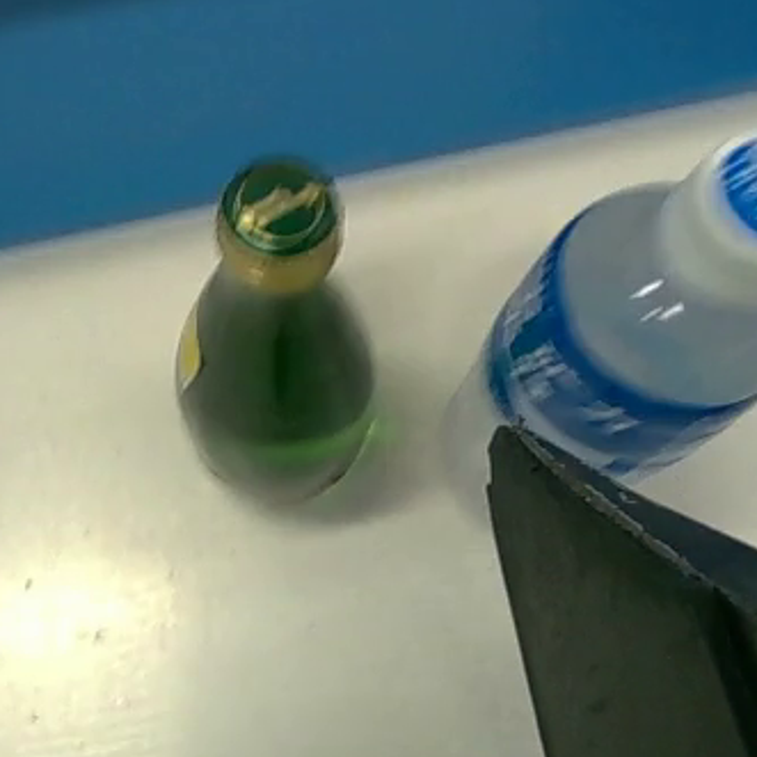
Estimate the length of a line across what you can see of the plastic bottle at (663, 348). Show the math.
Actual size ~ 5.9 cm
Edge pixels: (570, 224), (722, 427)
Size in pixels = sqrt((722 - 570)**2 + (427 - 224)**2) = 254 px
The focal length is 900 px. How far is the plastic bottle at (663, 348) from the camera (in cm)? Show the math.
Distance = focal length * actual size / size in pixels = 900 * 5.9 / 254 = 20.9 cm
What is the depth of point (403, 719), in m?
0.325
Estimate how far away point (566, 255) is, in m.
0.216
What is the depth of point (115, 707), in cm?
32.6
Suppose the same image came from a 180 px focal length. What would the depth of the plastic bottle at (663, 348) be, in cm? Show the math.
Distance = focal length * actual size / size in pixels = 180 * 5.9 / 254 = 4.2 cm
